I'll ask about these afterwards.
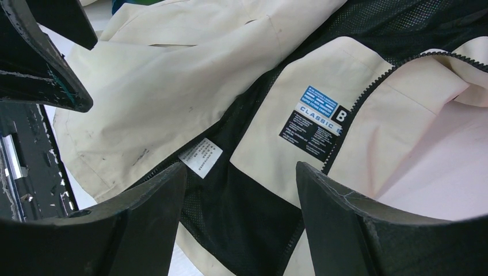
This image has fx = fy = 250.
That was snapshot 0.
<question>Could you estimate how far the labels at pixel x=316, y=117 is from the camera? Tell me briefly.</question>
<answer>27.6 cm, roughly.</answer>
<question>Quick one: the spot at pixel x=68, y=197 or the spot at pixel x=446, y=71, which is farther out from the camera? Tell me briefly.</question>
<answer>The farther one is the spot at pixel x=68, y=197.</answer>
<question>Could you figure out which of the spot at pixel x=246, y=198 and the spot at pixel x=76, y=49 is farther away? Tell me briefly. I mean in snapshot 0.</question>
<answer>The spot at pixel x=76, y=49 is the more distant one.</answer>
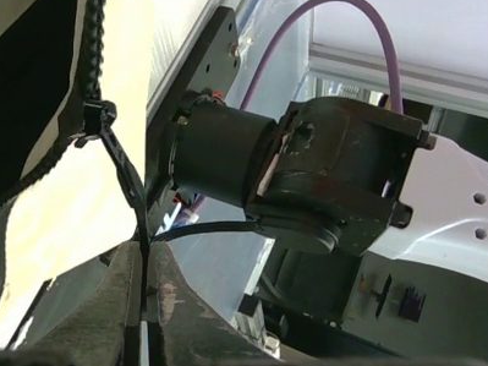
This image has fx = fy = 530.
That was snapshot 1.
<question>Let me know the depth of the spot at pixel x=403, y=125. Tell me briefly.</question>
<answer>That's 31.0 cm.</answer>
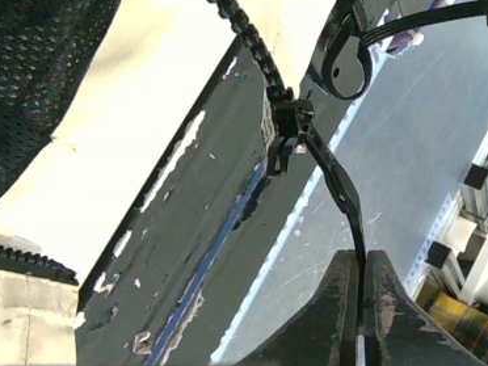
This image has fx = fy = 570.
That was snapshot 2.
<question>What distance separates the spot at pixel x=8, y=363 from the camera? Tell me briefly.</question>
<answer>It's about 17.3 cm away.</answer>
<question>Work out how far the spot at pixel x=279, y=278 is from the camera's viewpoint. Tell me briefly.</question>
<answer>36.0 cm from the camera.</answer>
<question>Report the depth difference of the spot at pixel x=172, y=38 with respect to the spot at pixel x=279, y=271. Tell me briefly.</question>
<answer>Looks like -14.3 cm.</answer>
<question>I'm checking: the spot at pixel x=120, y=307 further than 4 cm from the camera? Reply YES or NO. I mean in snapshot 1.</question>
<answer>YES</answer>
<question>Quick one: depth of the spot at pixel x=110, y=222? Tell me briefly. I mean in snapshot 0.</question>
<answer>I'd estimate 6.5 cm.</answer>
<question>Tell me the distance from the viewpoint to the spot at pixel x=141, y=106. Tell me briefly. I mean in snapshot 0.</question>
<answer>Approximately 27.0 cm.</answer>
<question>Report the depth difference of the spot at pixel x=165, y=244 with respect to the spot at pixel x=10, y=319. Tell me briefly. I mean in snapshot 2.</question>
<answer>8.2 cm.</answer>
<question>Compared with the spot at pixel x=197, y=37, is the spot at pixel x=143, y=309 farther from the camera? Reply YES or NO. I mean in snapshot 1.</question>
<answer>NO</answer>
